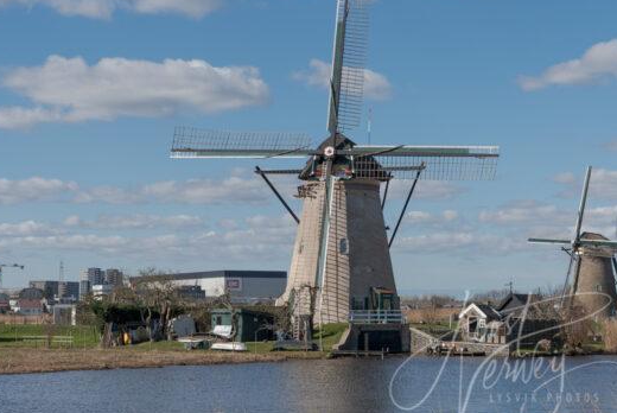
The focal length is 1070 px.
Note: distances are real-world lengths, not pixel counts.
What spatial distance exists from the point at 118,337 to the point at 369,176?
1540cm

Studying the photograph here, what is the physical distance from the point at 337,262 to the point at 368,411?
78.4ft

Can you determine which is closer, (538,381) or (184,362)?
(538,381)

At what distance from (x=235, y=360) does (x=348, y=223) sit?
8.57m

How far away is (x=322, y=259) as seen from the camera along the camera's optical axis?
48152mm

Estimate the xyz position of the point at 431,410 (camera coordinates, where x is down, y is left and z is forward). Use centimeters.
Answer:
(462, -279, 2436)

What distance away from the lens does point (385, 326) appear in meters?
49.8

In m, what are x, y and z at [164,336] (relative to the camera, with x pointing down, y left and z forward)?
(6.75, 7.49, 55.54)

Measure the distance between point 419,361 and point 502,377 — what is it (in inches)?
447

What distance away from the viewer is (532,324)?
54.0m

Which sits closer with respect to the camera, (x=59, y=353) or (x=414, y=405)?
(x=414, y=405)

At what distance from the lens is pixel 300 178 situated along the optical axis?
49.6 meters

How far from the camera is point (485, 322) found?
5596 centimetres

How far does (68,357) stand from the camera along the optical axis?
135 feet

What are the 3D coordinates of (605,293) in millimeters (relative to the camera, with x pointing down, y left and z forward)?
(5396, -18376, 66612)

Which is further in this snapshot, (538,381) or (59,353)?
(59,353)

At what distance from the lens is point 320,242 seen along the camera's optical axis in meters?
48.2

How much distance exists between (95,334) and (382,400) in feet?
108

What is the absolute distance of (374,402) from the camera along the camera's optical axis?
26.7 meters

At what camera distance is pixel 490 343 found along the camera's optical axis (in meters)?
52.5

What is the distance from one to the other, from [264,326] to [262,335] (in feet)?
2.41

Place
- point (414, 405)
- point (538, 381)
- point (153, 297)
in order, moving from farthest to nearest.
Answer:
1. point (153, 297)
2. point (538, 381)
3. point (414, 405)

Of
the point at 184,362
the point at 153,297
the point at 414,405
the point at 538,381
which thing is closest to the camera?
the point at 414,405
